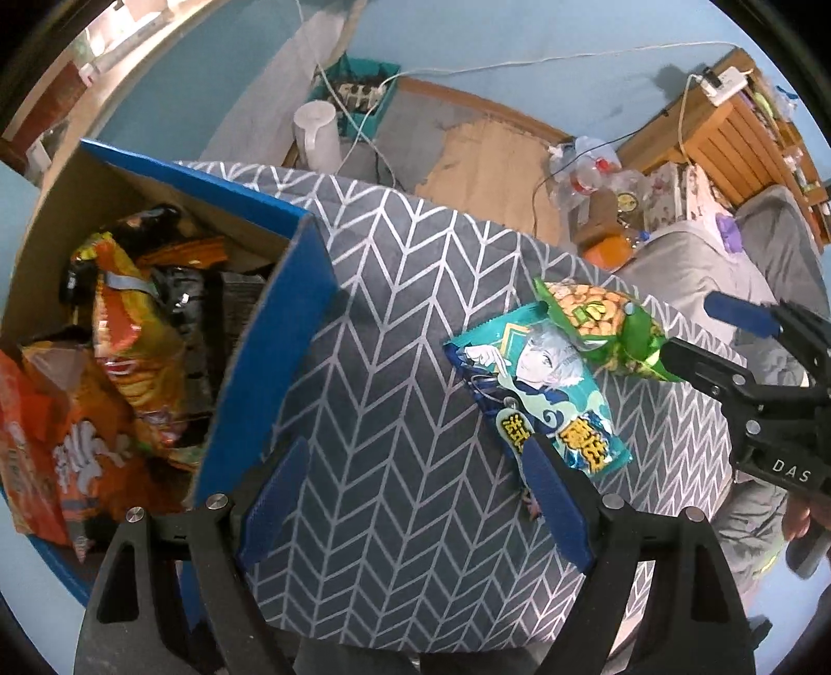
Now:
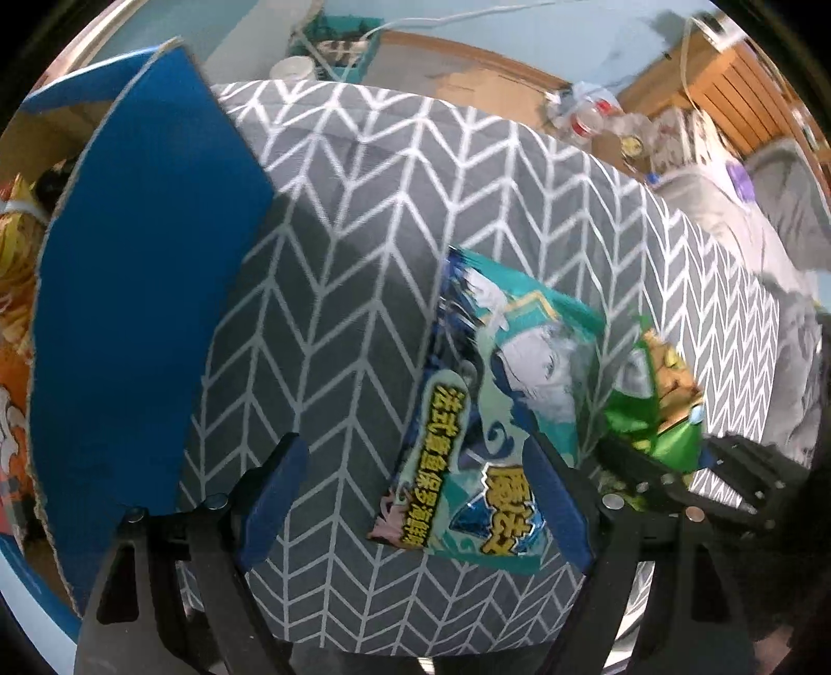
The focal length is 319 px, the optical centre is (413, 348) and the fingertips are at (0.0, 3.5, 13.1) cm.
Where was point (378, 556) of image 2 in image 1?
[399, 560]
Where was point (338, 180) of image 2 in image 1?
[386, 283]
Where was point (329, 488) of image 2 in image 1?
[368, 509]
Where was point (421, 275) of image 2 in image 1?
[443, 362]
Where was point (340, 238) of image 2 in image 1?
[387, 330]
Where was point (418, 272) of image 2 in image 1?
[441, 360]
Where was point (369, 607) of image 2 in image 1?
[386, 605]
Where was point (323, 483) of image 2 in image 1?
[365, 505]
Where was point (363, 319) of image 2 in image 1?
[403, 390]
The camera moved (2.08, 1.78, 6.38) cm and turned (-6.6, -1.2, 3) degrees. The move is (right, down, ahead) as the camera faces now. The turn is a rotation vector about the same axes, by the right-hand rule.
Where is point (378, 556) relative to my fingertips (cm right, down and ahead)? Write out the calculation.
In image 1: (399, 560)
Lens distortion: too large to triangulate
Estimated depth ~ 14.8 cm
Right of the camera ~ -1.9 cm
Down from the camera ~ 11.4 cm
Offset = (right, down, depth) - fingertips = (-1.9, 11.4, 14.8) - (0.0, 3.5, 13.1) = (-1.9, 7.9, 1.7) cm
If I closed now, would that point be between the fingertips? no
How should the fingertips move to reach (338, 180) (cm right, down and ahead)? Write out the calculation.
In image 1: (386, 283)
Lens distortion: too large to triangulate
Estimated depth ~ 14.1 cm
Right of the camera ~ -3.8 cm
Down from the camera ~ -8.4 cm
Offset = (right, down, depth) - fingertips = (-3.8, -8.4, 14.1) - (0.0, 3.5, 13.1) = (-3.8, -11.9, 1.0) cm
If I closed now, would that point be between the fingertips? no
